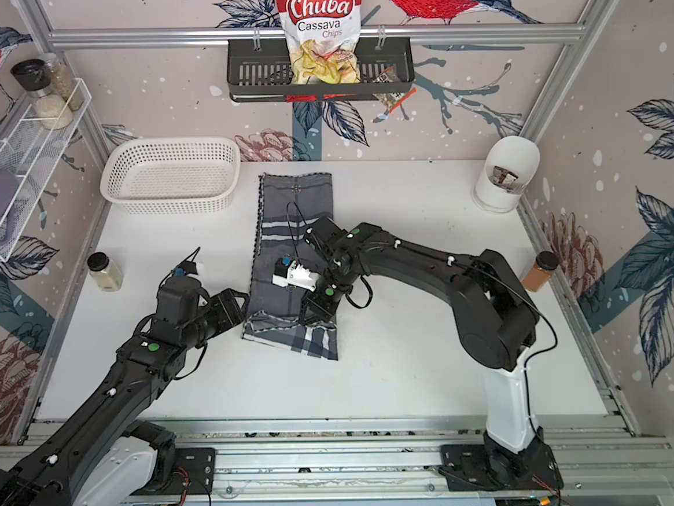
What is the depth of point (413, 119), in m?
1.184
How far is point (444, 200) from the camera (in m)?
1.160
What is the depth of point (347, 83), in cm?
90.5
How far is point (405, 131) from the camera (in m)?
1.203
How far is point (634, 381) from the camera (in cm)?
84.8
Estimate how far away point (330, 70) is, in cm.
88.2
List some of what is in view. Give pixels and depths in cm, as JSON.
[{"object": "black lid spice jar", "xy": [33, 76], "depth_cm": 79.1}, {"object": "glass jar on shelf", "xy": [63, 83], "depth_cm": 86.9}, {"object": "white plastic mesh basket", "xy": [173, 175], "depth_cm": 122.1}, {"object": "orange spice jar", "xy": [542, 271], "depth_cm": 91.7}, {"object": "small white spice jar", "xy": [106, 274], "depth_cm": 93.1}, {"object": "white cylindrical container", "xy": [512, 162], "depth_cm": 107.9}]
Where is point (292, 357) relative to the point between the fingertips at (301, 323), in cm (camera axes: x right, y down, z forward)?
-1.8, 7.2, 0.3
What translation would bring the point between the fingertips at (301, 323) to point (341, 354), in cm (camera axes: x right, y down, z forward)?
8.6, 6.9, 1.2
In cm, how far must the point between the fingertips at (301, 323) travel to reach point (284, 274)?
12.7
